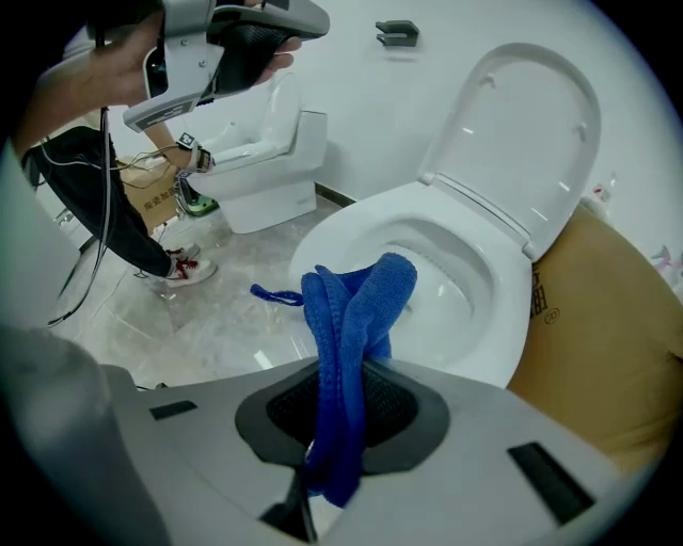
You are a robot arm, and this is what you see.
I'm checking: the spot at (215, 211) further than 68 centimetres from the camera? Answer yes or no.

yes

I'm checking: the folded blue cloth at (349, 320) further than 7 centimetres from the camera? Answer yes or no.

yes

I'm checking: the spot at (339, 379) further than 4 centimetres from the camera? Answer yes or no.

yes

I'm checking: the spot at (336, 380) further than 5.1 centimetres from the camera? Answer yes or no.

yes

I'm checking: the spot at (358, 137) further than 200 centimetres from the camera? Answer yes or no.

no

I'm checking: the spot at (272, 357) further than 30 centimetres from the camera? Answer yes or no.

yes

